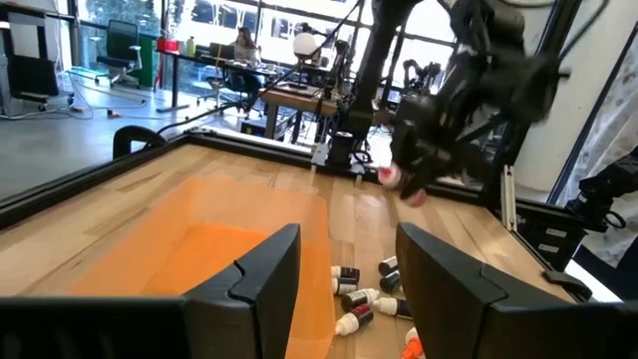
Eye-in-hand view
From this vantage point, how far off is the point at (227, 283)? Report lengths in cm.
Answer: About 6.5 centimeters from the camera.
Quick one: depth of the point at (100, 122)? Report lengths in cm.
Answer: 336.9 centimeters from the camera.
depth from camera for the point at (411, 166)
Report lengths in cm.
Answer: 44.2 centimeters from the camera.
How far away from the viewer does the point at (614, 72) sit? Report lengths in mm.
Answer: 2380 millimeters, roughly.
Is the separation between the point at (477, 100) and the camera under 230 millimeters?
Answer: no
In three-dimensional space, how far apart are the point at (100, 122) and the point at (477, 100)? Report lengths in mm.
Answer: 3928 millimeters or so.
